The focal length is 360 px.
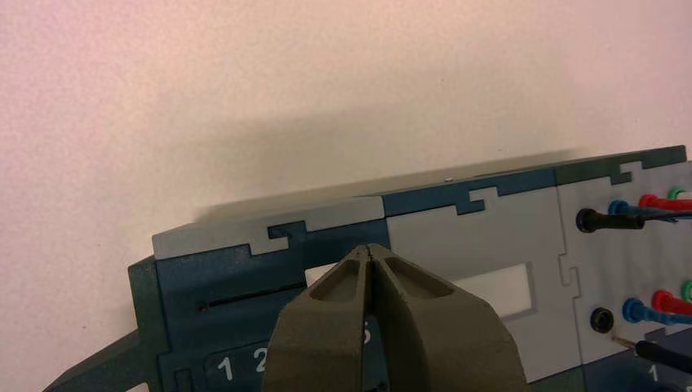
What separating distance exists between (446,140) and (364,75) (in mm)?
79

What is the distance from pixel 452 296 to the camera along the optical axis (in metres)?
0.088

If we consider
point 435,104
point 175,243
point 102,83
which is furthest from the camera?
point 435,104

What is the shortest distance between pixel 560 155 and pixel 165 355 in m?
0.314

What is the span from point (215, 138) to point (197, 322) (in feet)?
0.415

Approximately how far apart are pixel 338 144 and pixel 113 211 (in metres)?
0.148

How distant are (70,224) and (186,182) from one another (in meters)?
0.069

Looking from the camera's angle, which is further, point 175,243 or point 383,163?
point 383,163

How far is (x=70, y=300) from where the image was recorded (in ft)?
0.679

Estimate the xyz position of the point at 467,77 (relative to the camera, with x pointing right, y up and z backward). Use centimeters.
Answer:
(9.6, 9.5, -27.7)

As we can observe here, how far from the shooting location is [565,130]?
29.8 cm

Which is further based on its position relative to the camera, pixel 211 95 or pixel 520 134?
pixel 520 134

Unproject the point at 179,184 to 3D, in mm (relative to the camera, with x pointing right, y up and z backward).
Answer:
(-105, 8, -223)

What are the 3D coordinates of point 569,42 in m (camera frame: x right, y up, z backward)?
(0.193, 0.134, -0.302)

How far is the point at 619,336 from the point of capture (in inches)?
7.81

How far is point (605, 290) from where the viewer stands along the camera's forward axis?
19.7 cm

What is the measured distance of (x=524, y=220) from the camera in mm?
185

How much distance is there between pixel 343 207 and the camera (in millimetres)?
161

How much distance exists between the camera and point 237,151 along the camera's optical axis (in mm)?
233

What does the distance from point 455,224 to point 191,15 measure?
21.0 cm

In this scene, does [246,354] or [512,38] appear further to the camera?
[512,38]

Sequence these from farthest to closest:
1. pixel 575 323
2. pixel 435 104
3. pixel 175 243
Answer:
pixel 435 104 → pixel 575 323 → pixel 175 243

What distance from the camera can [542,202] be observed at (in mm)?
187
